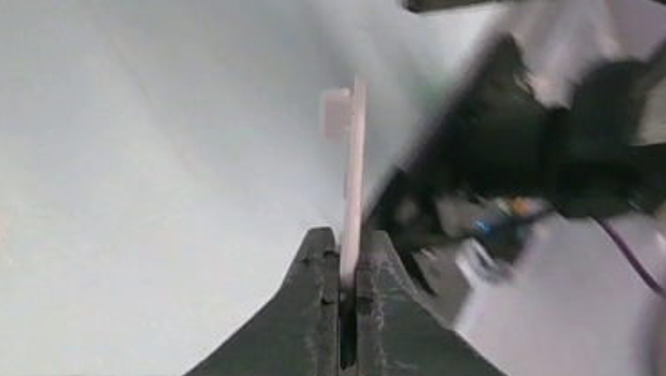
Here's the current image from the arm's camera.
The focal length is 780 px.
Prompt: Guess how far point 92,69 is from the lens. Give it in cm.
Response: approximately 30.9 centimetres

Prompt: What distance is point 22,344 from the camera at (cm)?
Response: approximately 28.9 centimetres

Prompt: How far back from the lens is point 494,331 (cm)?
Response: approximately 54.9 centimetres

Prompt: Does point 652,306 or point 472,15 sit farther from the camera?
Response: point 652,306

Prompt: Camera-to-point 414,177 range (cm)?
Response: approximately 46.5 centimetres

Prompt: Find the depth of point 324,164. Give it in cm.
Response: approximately 41.6 centimetres

